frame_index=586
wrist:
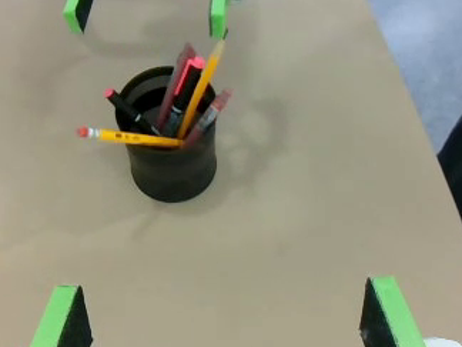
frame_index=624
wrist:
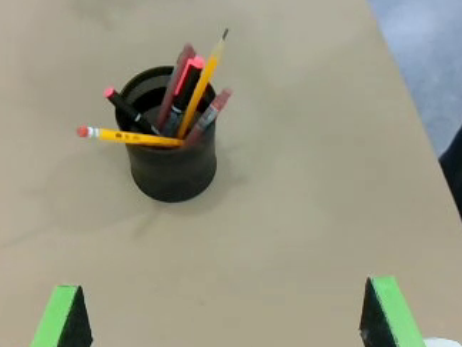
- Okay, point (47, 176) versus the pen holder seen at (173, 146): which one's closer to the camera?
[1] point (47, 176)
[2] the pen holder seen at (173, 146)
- [2]
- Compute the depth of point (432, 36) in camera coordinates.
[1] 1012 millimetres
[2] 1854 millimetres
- [2]
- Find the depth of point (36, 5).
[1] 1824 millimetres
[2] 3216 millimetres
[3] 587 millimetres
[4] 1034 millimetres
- [3]
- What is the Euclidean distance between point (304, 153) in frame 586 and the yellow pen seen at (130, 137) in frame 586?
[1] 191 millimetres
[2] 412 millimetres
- [1]
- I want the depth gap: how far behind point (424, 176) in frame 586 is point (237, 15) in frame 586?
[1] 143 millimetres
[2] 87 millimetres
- [2]
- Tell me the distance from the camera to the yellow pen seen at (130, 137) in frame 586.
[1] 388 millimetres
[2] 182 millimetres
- [1]
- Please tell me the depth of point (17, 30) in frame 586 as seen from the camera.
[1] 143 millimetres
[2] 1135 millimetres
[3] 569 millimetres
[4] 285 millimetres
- [3]
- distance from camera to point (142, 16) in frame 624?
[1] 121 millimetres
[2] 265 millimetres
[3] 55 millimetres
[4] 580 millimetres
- [4]
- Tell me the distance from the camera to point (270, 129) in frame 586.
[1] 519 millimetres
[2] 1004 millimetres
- [1]
